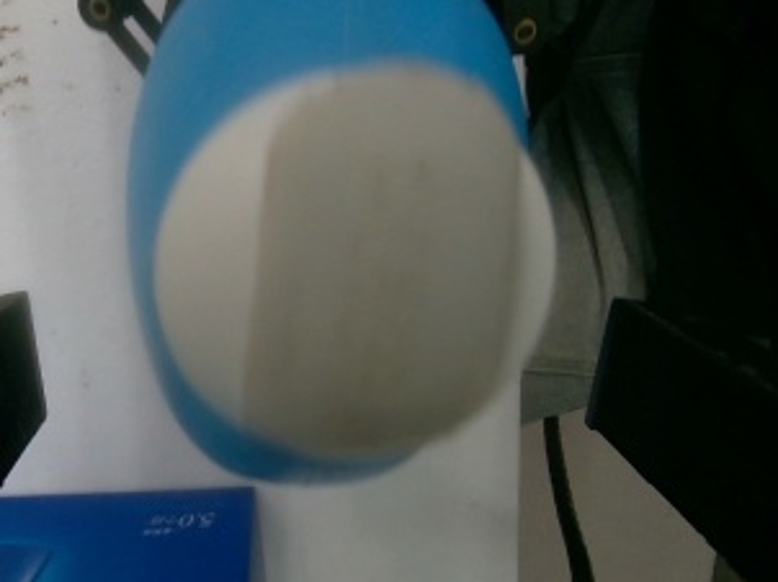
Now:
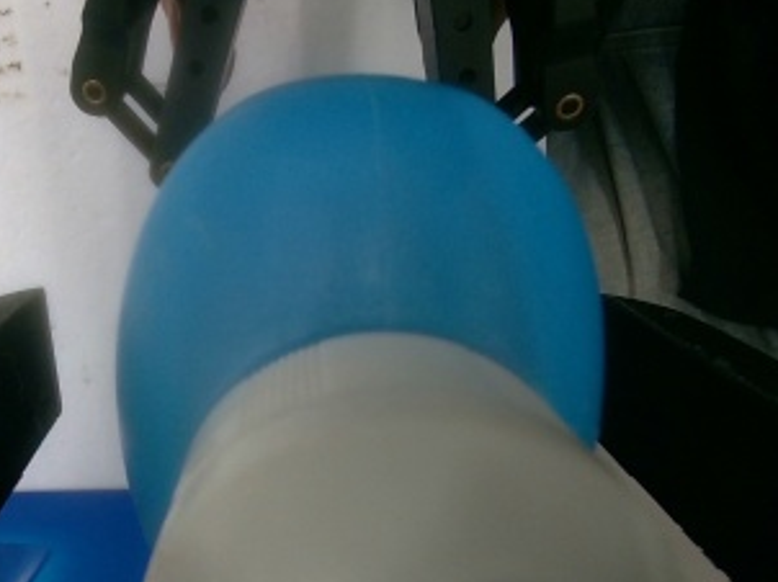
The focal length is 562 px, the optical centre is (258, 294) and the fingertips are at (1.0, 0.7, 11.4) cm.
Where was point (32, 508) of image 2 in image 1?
[31, 511]
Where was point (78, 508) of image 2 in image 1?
[78, 511]
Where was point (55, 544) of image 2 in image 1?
[56, 545]
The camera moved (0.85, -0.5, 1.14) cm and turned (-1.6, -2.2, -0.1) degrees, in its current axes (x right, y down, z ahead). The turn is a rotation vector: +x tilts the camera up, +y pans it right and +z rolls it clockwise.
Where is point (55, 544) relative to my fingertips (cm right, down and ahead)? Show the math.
In image 1: (56, 545)
Lens distortion: small
Corrected for the turn = (56, 545) rotated by (1.6, 2.2, 0.1) degrees = (82, 523)
Parallax in x = 82 - 55 = 27 px
Pixels from centre = 82 - 258 = -176 px
Depth = (focal length × move right - pixels from centre × move ahead) / parallax = (562 × 0.85 - (-176) × 1.14) / 27 = (477.7 - (-200.64)) / 27 = 678.34 / 27 = 25.1 cm
Right of the camera = (x - centre x) × depth / focal length = (55 - 258) × 25.1 / 562 = -9.1 cm
Down from the camera = (y - centre y) × depth / focal length = (544 - 294) × 25.1 / 562 = 11.2 cm
From the fingertips = (right, down, depth) - fingertips = (-9.1, 11.2, 25.1) - (1.0, 0.7, 11.4) = (-10.1, 10.5, 13.7) cm
Between the fingers? no
